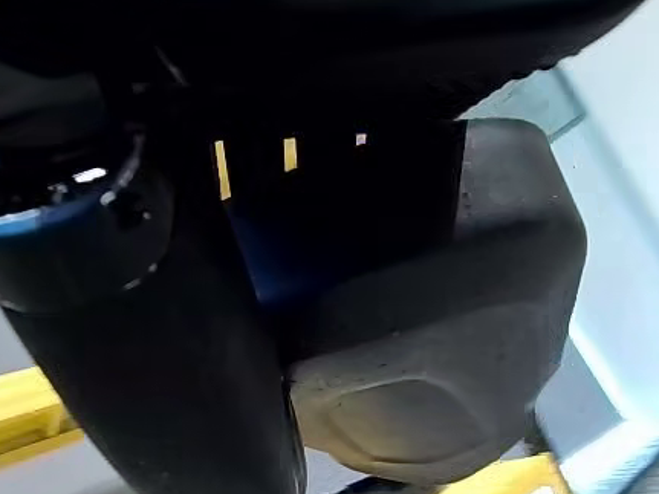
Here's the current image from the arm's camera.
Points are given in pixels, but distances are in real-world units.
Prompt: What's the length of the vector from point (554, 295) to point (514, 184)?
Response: 2.0 cm

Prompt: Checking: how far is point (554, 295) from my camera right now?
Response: 8.0 cm

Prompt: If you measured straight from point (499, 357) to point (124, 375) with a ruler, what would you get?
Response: 6.3 cm

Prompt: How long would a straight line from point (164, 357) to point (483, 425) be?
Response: 6.8 cm

